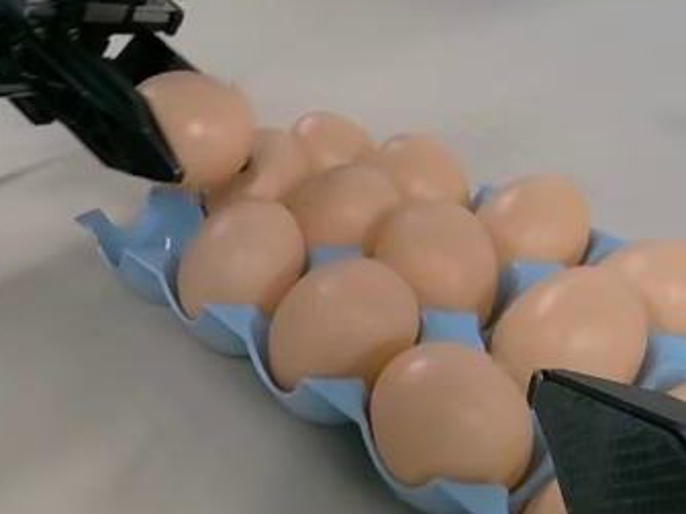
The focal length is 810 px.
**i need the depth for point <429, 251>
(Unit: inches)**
It's roughly 10.8 in from the lens.

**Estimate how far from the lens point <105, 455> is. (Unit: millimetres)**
About 244 mm from the camera.

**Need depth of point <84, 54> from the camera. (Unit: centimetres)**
Roughly 29.1 cm from the viewpoint.

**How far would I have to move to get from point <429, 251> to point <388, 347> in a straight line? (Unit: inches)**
Around 1.7 in, point to point.

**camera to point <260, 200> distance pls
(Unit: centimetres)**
Its depth is about 29.2 cm.

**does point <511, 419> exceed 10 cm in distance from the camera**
yes

